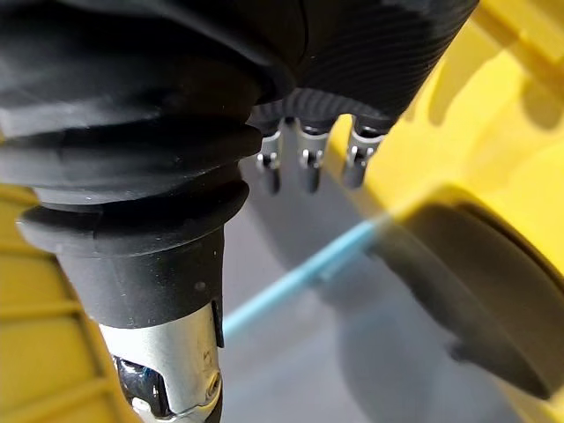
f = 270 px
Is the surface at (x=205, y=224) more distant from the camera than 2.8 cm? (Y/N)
Y.
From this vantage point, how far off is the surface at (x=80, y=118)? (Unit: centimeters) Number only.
4.5
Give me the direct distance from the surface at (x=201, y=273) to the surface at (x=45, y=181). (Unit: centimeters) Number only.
4.0
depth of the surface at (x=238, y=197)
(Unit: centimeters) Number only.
7.0
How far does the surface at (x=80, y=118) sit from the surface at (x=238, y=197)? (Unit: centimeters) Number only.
3.6
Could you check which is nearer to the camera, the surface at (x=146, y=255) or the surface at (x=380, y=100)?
surface at (x=146, y=255)
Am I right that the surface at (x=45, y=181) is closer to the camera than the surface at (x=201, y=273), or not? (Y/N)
Y.
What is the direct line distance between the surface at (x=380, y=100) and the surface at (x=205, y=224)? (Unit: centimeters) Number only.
8.5
